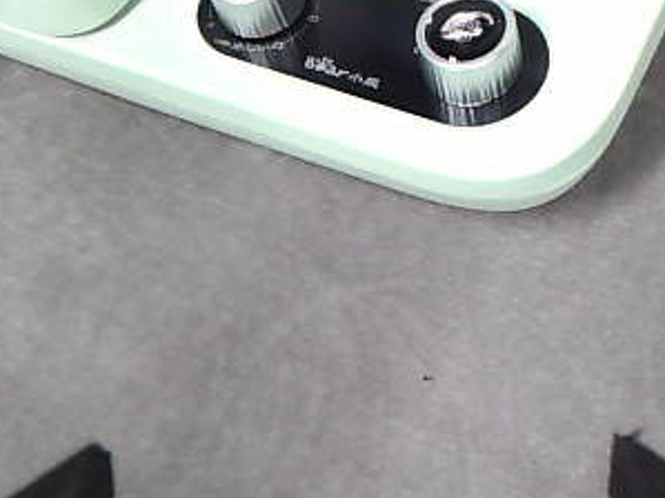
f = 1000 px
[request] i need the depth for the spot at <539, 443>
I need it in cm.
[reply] Roughly 33.2 centimetres.
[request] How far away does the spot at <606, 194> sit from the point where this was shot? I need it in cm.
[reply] I'd say 36.7 centimetres.
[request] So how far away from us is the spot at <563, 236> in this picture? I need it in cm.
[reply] The spot at <563, 236> sits about 36.3 centimetres away.
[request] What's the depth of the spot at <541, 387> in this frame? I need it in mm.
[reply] It's about 340 millimetres away.
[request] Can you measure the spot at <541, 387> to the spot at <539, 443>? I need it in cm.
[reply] roughly 1.9 centimetres
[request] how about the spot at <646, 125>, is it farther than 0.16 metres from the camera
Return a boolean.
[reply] true
